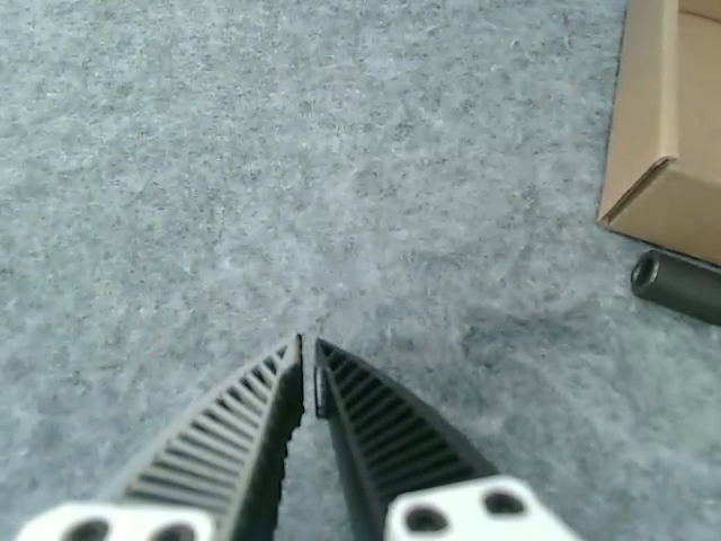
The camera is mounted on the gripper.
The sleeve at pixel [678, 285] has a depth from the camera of 17.8 cm.
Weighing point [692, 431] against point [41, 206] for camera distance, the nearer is point [692, 431].
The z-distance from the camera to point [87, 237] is 19.8 cm.
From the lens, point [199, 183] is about 21.0 cm away.
